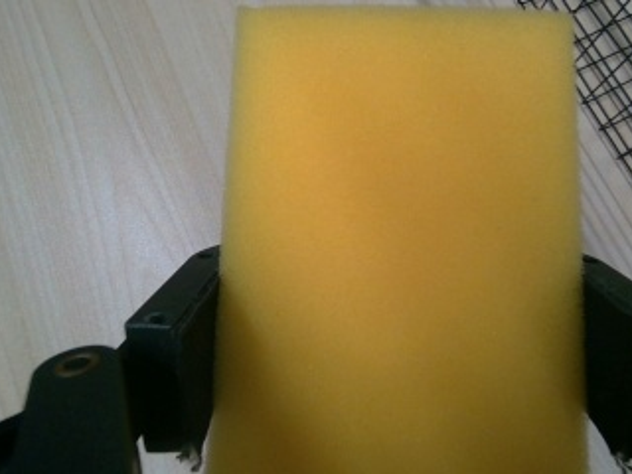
From where this photo was taken, how far away is the sponge at (403, 245)? Measure in inches. A rough figure will do.
3 inches
Distance of the spot at (12, 378) from camera < 3.6 inches?
A: Yes
B: No
B
At what distance from the camera does the spot at (563, 194) appear?
A: 3 inches
B: 5 inches
C: 8 inches
A
Not the pixel distance, the real one: how far is the spot at (372, 241) from the spot at (12, 378)?
A: 4 inches
B: 2 inches
C: 6 inches
D: 3 inches
C
Can you tell how far the spot at (471, 392) is from the camera?
A: 3 inches
B: 6 inches
C: 9 inches
D: 4 inches
A
The spot at (166, 411) — depth?
A: 3 inches
B: 5 inches
A
Any idea how far the spot at (166, 411) is from the spot at (374, 200)?
A: 2 inches
B: 1 inch
A
